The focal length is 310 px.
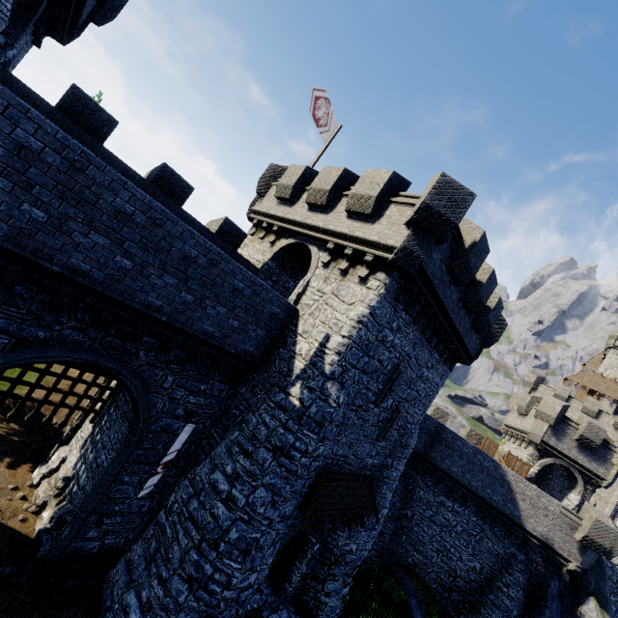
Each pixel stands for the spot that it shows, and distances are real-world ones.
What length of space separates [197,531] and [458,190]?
13.1 meters

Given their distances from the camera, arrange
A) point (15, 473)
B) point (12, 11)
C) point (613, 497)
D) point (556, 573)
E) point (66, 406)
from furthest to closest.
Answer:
point (613, 497), point (556, 573), point (15, 473), point (66, 406), point (12, 11)

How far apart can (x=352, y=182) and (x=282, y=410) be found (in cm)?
983

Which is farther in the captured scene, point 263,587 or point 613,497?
point 613,497

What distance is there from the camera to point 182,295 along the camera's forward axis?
8930 millimetres

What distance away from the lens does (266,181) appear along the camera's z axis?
55.0 ft

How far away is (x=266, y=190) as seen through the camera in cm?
1673

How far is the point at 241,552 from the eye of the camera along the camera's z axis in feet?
29.8

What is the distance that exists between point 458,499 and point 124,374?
22.5 meters

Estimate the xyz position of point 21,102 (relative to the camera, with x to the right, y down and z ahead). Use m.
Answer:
(-5.31, -3.81, 5.71)

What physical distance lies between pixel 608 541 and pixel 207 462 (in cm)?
2416

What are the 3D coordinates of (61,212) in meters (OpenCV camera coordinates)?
(-5.30, -2.06, 6.61)

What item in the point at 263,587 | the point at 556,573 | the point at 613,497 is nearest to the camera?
the point at 263,587

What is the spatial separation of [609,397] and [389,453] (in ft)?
162

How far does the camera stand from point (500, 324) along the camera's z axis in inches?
667

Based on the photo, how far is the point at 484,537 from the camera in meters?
20.3

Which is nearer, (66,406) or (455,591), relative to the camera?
(66,406)

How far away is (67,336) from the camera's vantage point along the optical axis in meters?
7.91

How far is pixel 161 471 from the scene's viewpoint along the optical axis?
33.2ft

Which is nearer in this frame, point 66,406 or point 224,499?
point 224,499

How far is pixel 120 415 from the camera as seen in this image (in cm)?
1122

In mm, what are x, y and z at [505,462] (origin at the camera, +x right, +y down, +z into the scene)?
(15173, 11818, 23859)

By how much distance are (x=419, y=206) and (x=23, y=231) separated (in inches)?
396
